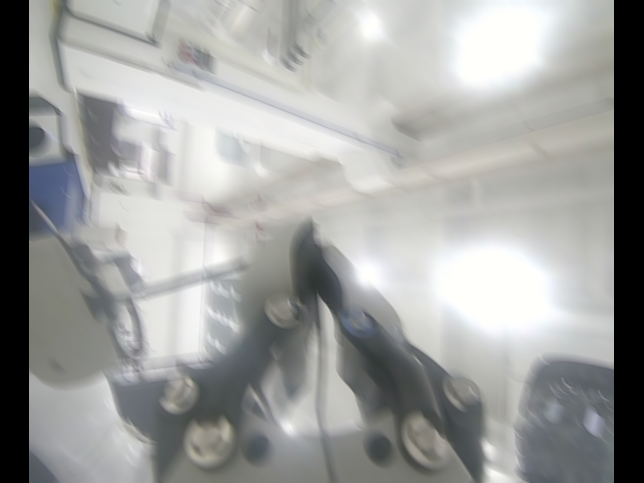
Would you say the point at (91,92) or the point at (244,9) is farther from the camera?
The point at (244,9)
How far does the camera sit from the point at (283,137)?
5.03 m
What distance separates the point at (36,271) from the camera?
0.10 m
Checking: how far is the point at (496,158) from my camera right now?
3.96 m
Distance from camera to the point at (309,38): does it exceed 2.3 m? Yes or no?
Yes
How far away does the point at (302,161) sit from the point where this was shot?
5.86 m
